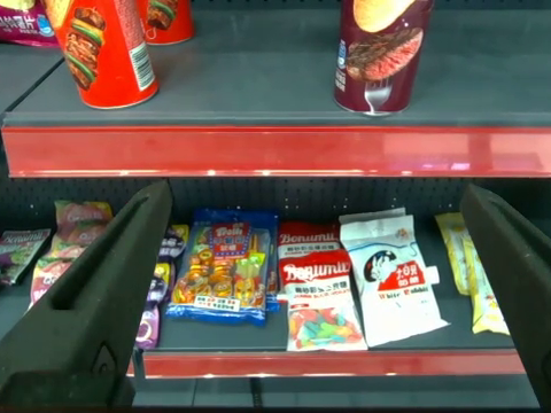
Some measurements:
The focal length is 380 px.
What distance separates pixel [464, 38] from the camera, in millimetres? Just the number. 435
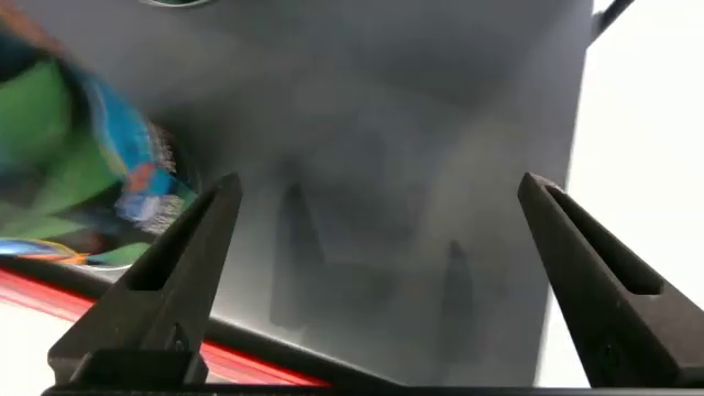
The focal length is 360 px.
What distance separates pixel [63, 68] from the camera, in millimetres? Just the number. 84
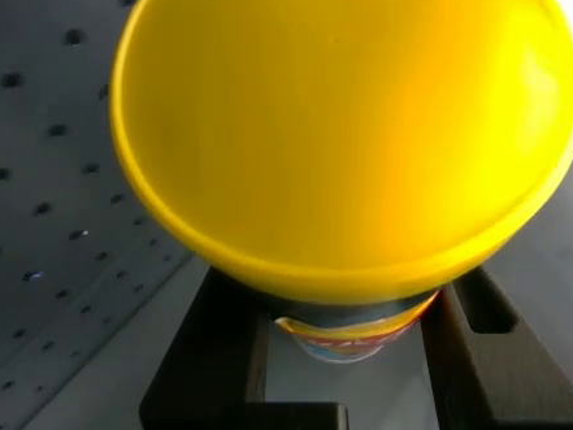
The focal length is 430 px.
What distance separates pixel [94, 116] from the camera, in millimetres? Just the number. 198
